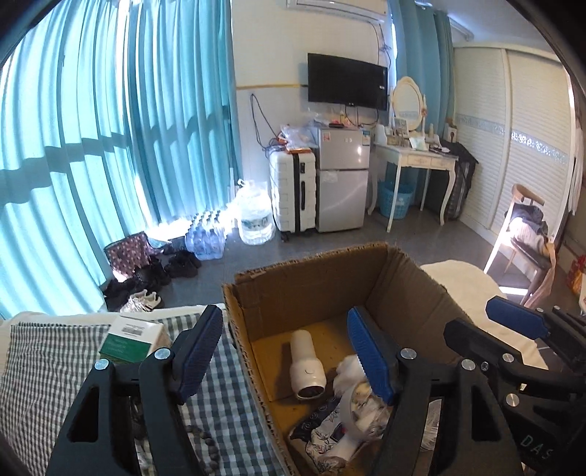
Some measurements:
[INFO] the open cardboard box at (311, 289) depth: 11.5 in
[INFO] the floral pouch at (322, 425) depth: 7.5 in
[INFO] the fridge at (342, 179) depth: 60.6 in
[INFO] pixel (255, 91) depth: 56.0 in
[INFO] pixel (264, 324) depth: 12.1 in
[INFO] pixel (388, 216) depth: 76.6 in
